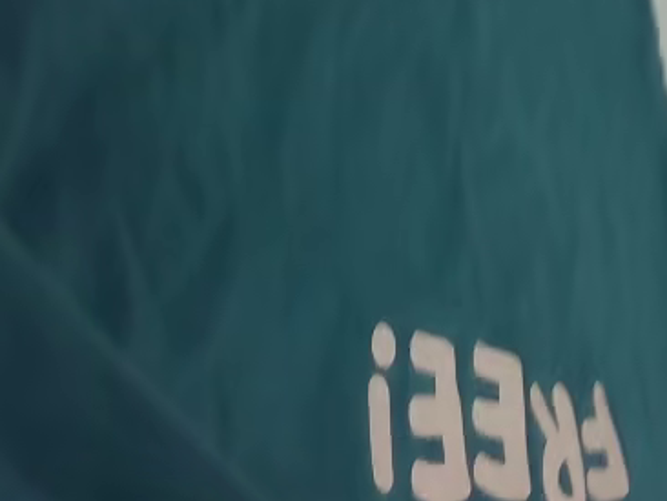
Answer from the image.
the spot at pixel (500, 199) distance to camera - 438 mm
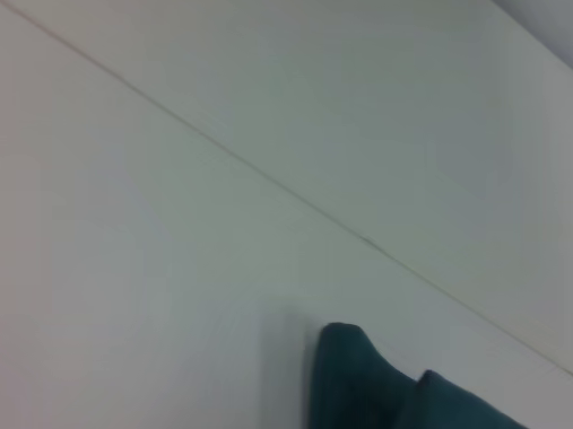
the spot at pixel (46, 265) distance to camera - 201 mm
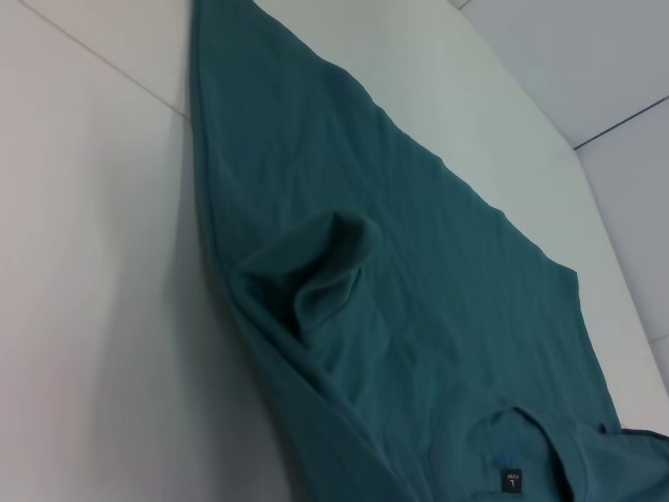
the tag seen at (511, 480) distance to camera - 393 mm
